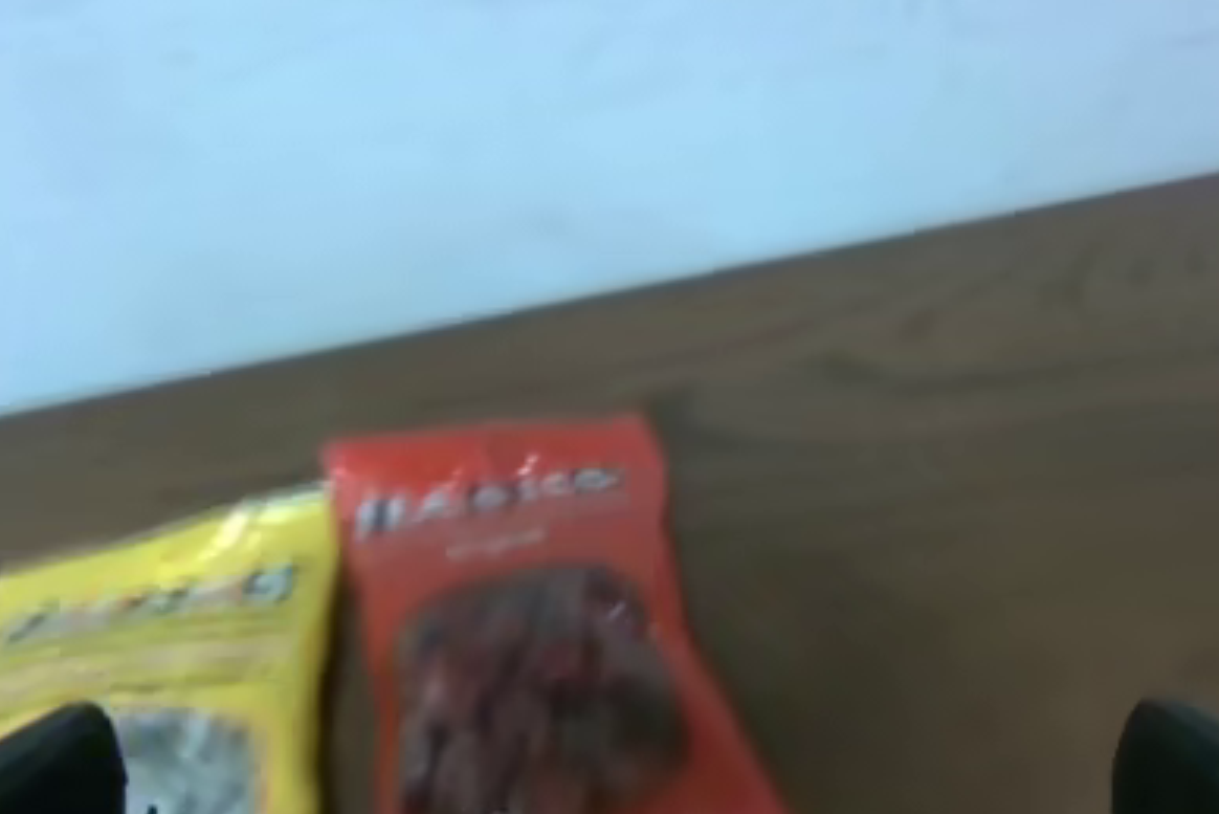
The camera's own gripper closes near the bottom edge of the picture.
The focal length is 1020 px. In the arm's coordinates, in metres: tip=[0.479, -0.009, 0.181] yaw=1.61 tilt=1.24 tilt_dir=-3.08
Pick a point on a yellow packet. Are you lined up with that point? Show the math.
Yellow packet: pixel (174, 702)
Where the gripper would land if lowered vertically: below the picture
Gap right in the picture: about -0.129 m
Gap up in the picture: about 0.104 m
Picture right, in the arm's axes = (cos(yaw), sin(yaw)) = (cos(1.61), sin(1.61)) = (-0.039, 0.999)
Picture up, in the arm's axes = (-sin(yaw), cos(yaw)) = (-0.999, -0.039)
Move = gap right * picture right + gap up * picture up = -0.129 * (-0.039, 0.999) + 0.104 * (-0.999, -0.039) = (-0.099, -0.133) m
New position = tip + move = (0.479, -0.009) + (-0.099, -0.133) = (0.380, -0.142) m
Length of the move = sqrt((-0.099)^2 + (-0.133)^2) = 0.166 m
Lined up (within 0.02 m)? 0.166 >= 0.02, so no
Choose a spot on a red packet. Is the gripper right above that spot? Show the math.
Red packet: pixel (535, 674)
Where the gripper would land if lowered vertically: below the picture
Gap right in the picture: about -0.029 m
Gap up in the picture: about 0.111 m
Picture right, in the arm's axes = (cos(yaw), sin(yaw)) = (cos(1.61), sin(1.61)) = (-0.039, 0.999)
Picture up, in the arm's axes = (-sin(yaw), cos(yaw)) = (-0.999, -0.039)
Move = gap right * picture right + gap up * picture up = -0.029 * (-0.039, 0.999) + 0.111 * (-0.999, -0.039) = (-0.110, -0.033) m
New position = tip + move = (0.479, -0.009) + (-0.110, -0.033) = (0.369, -0.042) m
Length of the move = sqrt((-0.110)^2 + (-0.033)^2) = 0.115 m
Lined up (within 0.02 m)? 0.115 >= 0.02, so no
